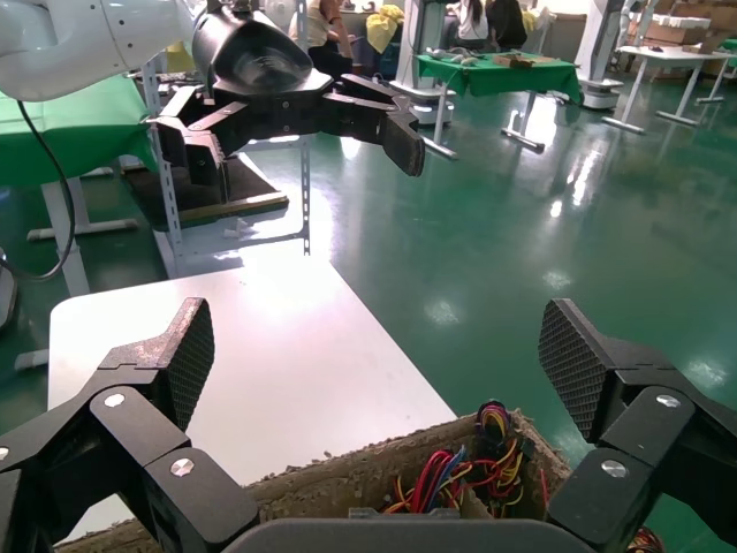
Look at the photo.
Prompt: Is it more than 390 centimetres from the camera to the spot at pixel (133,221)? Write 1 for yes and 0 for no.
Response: 0

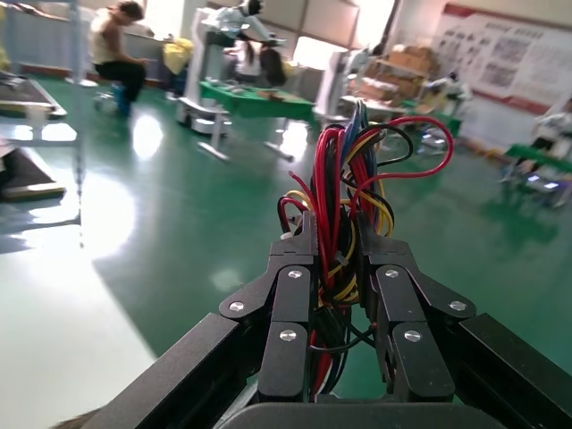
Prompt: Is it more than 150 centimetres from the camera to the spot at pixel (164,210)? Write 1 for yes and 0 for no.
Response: 1

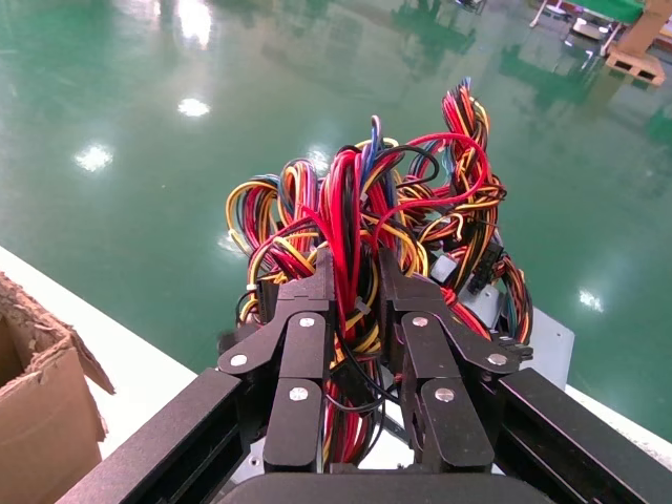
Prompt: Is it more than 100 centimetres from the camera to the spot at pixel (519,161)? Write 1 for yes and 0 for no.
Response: 1

